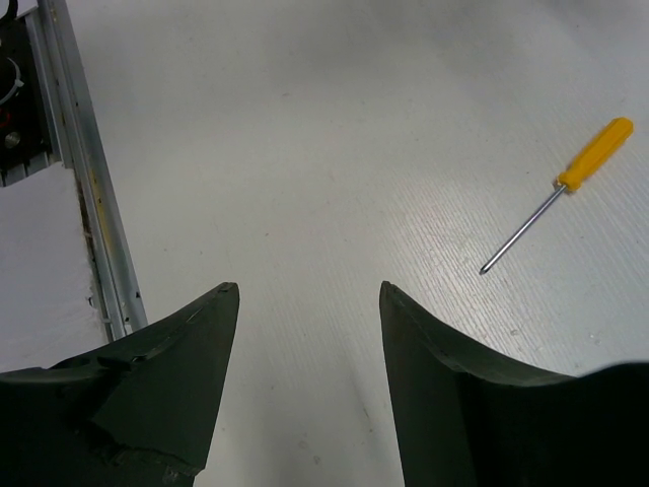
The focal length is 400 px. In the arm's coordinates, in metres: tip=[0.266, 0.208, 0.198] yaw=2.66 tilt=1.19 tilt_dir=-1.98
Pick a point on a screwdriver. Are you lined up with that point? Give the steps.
Screwdriver: at (611, 137)
Going straight down, the gripper lands at: (358, 334)
Error right in the image: about 0.202 m
Error up in the image: about 0.145 m
Image right, in the arm's axes = (cos(yaw), sin(yaw)) = (cos(2.66), sin(2.66)) = (-0.886, 0.463)
Image up, in the arm's axes = (-sin(yaw), cos(yaw)) = (-0.463, -0.886)
Move = error right * image right + error up * image up = 0.202 * (-0.886, 0.463) + 0.145 * (-0.463, -0.886) = (-0.246, -0.035) m
New position = tip + move = (0.266, 0.208) + (-0.246, -0.035) = (0.020, 0.173) m
Distance to move = sqrt((-0.246)^2 + (-0.035)^2) = 0.248 m
Lined up (within 0.02 m)? 0.248 >= 0.02, so no
